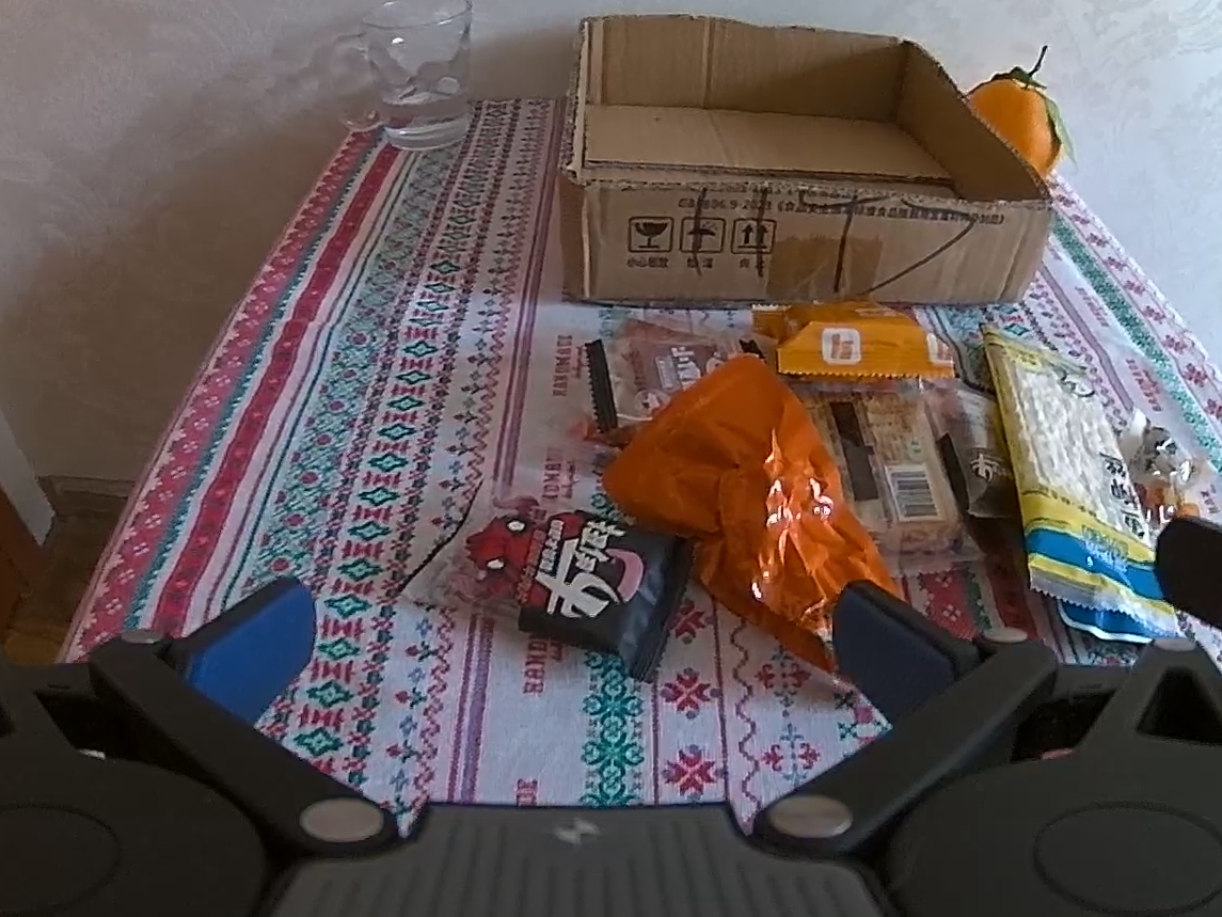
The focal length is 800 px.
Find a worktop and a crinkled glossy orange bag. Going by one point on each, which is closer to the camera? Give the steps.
Worktop: at (371, 344), depth ≈ 36.6 cm
Crinkled glossy orange bag: at (744, 504), depth ≈ 25.6 cm
Comparison: 25.6 < 36.6
Answer: crinkled glossy orange bag
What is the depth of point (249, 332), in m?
0.38
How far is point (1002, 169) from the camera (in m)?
0.39
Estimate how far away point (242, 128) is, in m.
0.59
